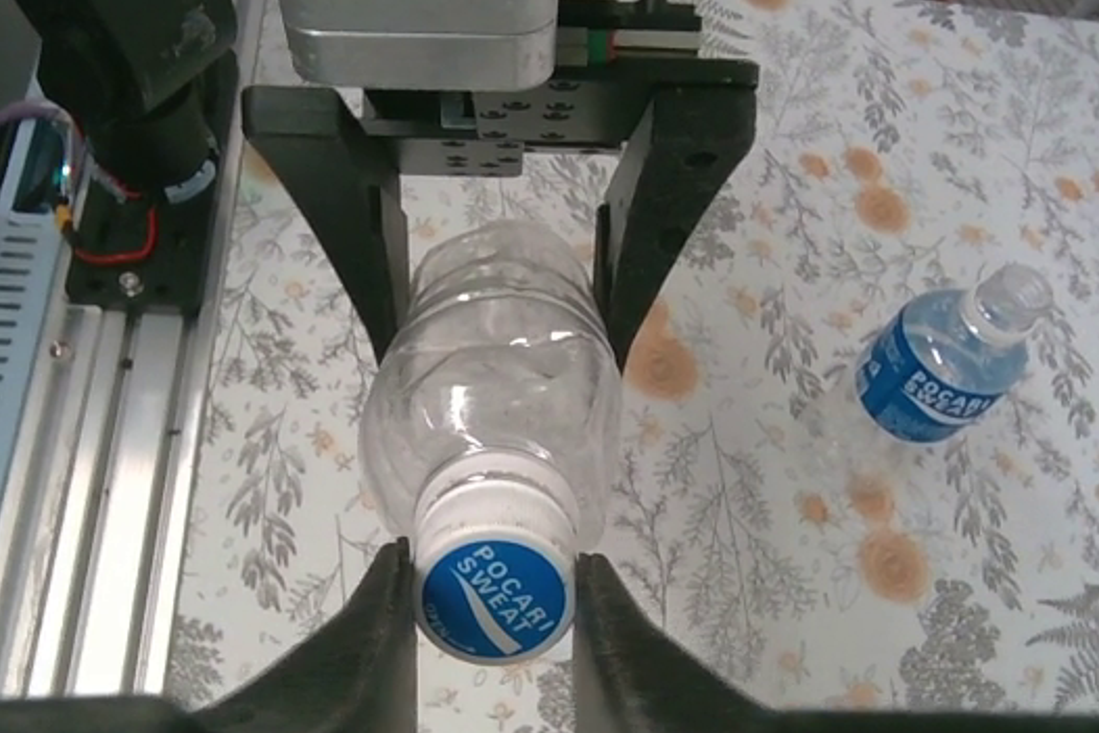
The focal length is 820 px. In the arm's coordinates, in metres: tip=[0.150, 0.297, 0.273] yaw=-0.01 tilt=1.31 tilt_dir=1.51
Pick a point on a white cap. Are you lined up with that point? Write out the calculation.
White cap: pixel (494, 546)
Going straight down, the gripper lands at: (504, 570)
Gap right in the image ≈ -0.004 m
Gap up in the image ≈ -0.001 m
Image right, in the arm's axes = (cos(yaw), sin(yaw)) = (cos(-0.01), sin(-0.01)) = (1.000, -0.010)
Image up, in the arm's axes = (-sin(yaw), cos(yaw)) = (0.010, 1.000)
Move = gap right × image right + gap up × image up = -0.004 × (1.000, -0.010) + (-0.001) × (0.010, 1.000) = (-0.004, -0.001) m
Goal = tip + move = (0.150, 0.297) + (-0.004, -0.001) = (0.146, 0.296) m
Distance to move = √((-0.004)² + (-0.001)²) = 0.004 m
Lined up (within 0.02 m)? 0.004 < 0.02, so yes
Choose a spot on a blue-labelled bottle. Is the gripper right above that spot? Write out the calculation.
Blue-labelled bottle: pixel (494, 406)
Going straight down, the gripper lands at: (504, 570)
Gap right in the image ≈ -0.001 m
Gap up in the image ≈ 0.038 m
Image right, in the arm's axes = (cos(yaw), sin(yaw)) = (cos(-0.01), sin(-0.01)) = (1.000, -0.010)
Image up, in the arm's axes = (-sin(yaw), cos(yaw)) = (0.010, 1.000)
Move = gap right × image right + gap up × image up = -0.001 × (1.000, -0.010) + 0.038 × (0.010, 1.000) = (-0.001, 0.038) m
Goal = tip + move = (0.150, 0.297) + (-0.001, 0.038) = (0.149, 0.335) m
Distance to move = √((-0.001)² + 0.038²) = 0.038 m
Lined up (within 0.02 m)? 0.038 ≥ 0.02, so no
